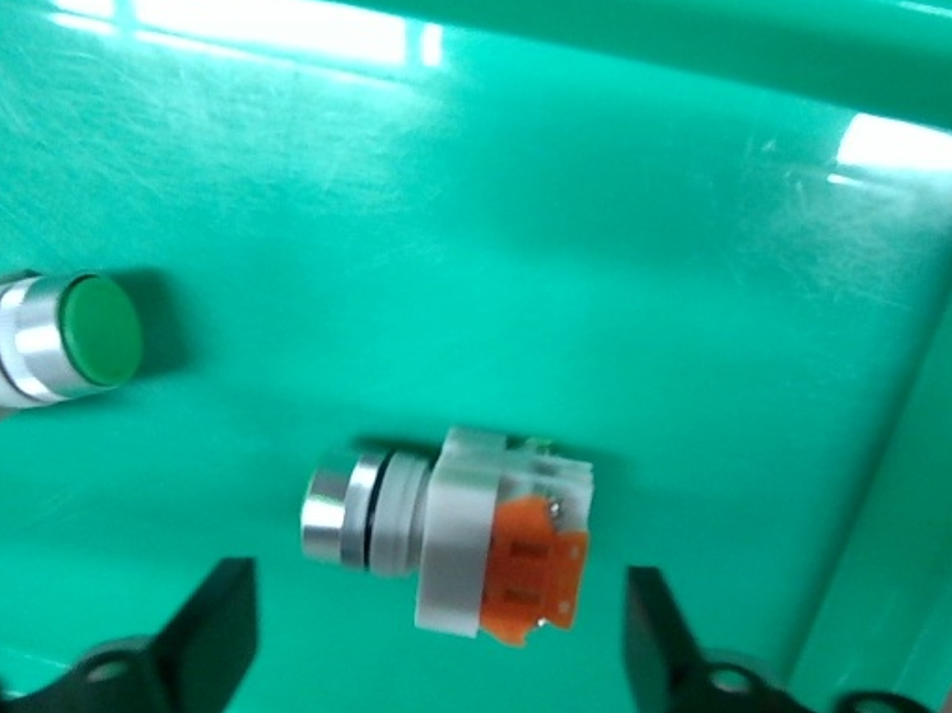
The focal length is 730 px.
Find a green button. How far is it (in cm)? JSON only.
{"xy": [99, 323], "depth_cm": 15.5}
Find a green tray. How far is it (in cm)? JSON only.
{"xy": [560, 170], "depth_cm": 15.3}
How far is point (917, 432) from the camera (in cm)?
16.1
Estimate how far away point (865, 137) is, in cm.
14.5
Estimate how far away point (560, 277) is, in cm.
16.0
